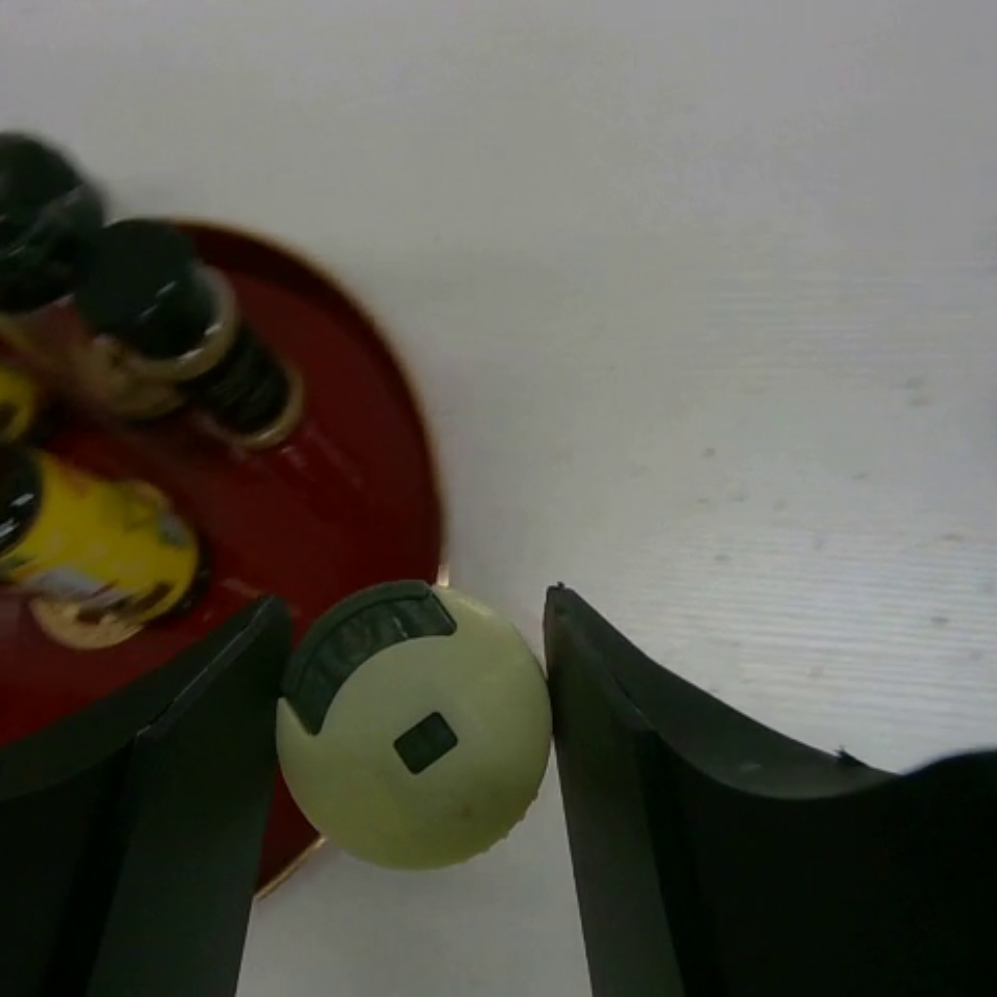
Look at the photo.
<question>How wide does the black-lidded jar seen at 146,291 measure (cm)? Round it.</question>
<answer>4 centimetres, roughly.</answer>
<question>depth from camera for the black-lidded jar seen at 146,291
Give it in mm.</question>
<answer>243 millimetres, roughly.</answer>
